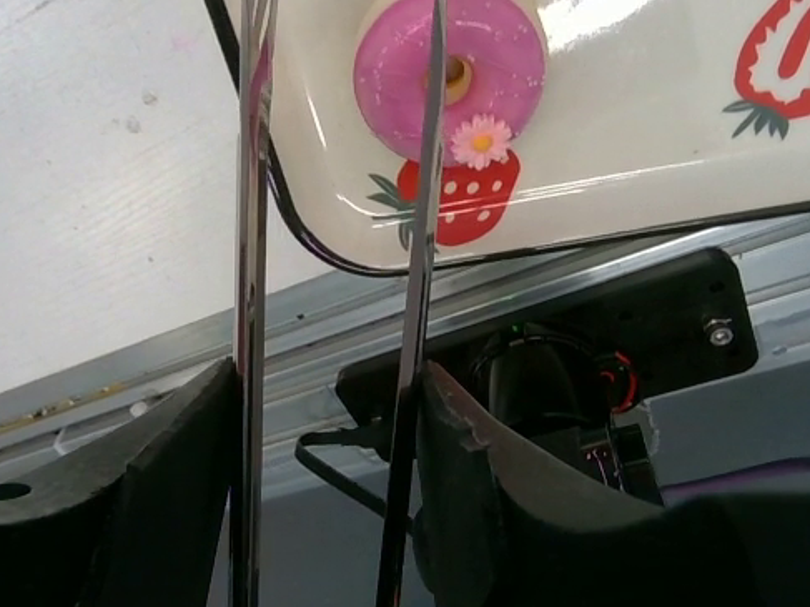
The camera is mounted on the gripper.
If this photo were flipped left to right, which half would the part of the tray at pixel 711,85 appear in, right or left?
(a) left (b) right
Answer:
a
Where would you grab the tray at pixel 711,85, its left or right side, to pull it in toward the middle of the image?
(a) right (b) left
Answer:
b
